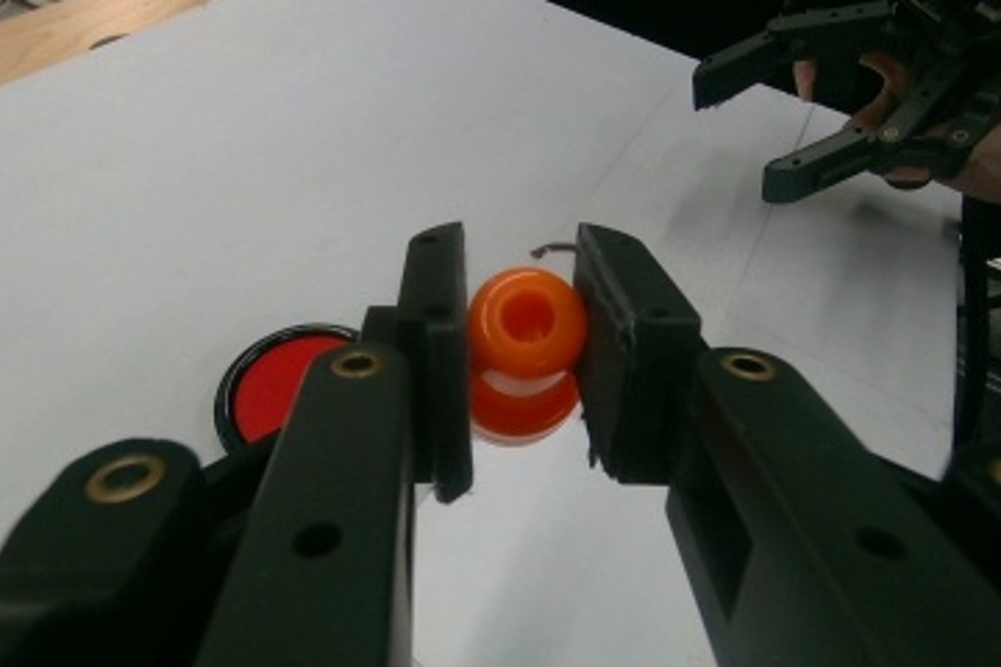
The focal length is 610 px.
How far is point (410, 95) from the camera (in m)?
0.37
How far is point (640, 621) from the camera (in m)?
0.20
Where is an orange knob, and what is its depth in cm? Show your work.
Location: (524, 326)
Edges: (526, 268), (526, 443)
Span in the image = 443 − 268 = 175 px
Real span ≈ 3.2 cm
Depth = focal length × real span ÷ span in the image = 610 × 3.2 ÷ 175 = 11.2 cm
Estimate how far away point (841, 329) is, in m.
0.30
